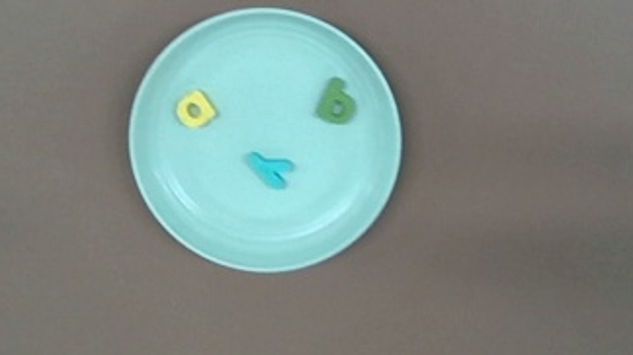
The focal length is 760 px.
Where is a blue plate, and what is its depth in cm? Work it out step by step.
Position in the image: (264, 127)
Edges: (129, 140), (399, 140)
Span in pixels = 399 - 129 = 270 px
Actual span: about 19.7 cm
Distance from the camera = focal length * actual span / span in pixels = 760 * 19.7 / 270 = 55.5 cm
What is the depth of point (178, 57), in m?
0.547
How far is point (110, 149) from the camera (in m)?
0.581
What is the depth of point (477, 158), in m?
0.576
